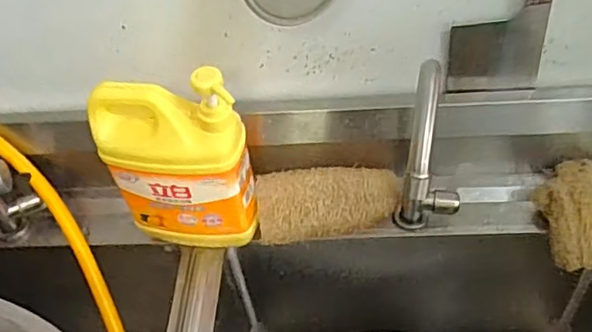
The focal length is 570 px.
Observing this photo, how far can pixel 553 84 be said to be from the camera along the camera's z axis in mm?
658

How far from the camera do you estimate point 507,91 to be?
2.172 feet

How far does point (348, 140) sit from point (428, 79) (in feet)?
0.951

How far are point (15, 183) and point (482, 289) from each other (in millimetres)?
670

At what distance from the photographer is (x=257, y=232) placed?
0.653 meters

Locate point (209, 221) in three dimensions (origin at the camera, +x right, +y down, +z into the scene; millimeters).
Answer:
(-94, 60, 620)

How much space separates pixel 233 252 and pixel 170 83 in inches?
8.48

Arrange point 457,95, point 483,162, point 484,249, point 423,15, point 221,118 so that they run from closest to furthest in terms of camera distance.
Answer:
point 221,118 < point 423,15 < point 457,95 < point 483,162 < point 484,249

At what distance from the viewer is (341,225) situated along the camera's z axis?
65.8 centimetres

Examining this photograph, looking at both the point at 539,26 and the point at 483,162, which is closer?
the point at 539,26

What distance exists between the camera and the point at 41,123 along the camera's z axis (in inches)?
28.81

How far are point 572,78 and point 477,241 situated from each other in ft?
0.931

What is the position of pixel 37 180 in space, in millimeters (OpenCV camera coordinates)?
(-307, 17, 678)

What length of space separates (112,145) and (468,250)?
550 millimetres

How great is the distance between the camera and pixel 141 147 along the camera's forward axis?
55.3 centimetres

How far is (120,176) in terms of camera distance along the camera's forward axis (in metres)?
0.587

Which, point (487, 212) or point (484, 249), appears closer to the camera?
point (487, 212)

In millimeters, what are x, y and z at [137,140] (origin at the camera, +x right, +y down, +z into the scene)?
(-152, -24, 550)

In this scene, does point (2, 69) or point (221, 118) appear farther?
point (2, 69)

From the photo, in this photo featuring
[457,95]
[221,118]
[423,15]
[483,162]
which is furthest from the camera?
[483,162]

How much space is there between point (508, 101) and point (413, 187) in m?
0.296

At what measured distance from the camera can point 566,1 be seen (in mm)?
571

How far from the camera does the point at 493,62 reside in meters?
0.641
